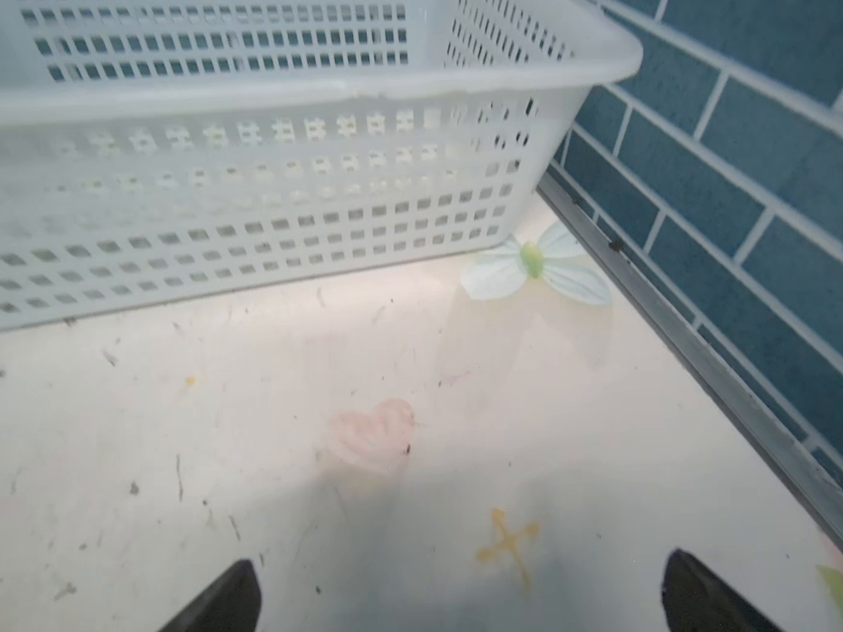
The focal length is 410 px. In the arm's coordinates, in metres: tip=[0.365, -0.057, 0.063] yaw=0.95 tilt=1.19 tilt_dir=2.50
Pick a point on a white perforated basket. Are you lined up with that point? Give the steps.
White perforated basket: at (179, 214)
Spot straight below the gripper: (441, 619)
Error right in the image ≈ -0.101 m
Error up in the image ≈ 0.111 m
Image right, in the arm's axes = (cos(yaw), sin(yaw)) = (cos(0.95), sin(0.95)) = (0.582, 0.813)
Image up, in the arm's axes = (-sin(yaw), cos(yaw)) = (-0.813, 0.582)
Move = error right × image right + error up × image up = -0.101 × (0.582, 0.813) + 0.111 × (-0.813, 0.582) = (-0.149, -0.018) m
Target = tip + move = (0.365, -0.057) + (-0.149, -0.018) = (0.216, -0.075) m
Distance to move = √((-0.149)² + (-0.018)²) = 0.150 m
Lined up (within 0.02 m)? 0.150 ≥ 0.02, so no
